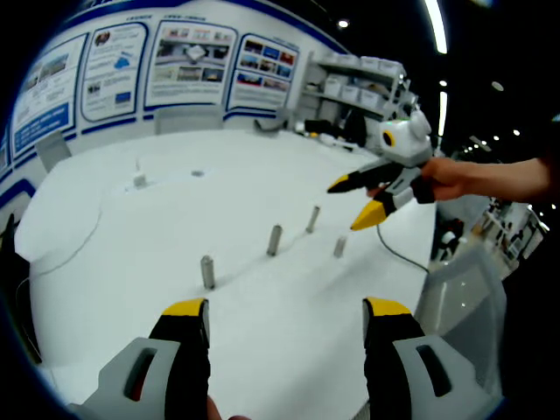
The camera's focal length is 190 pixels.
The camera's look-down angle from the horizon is 33°.
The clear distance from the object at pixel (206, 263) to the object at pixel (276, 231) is 4.0 inches.
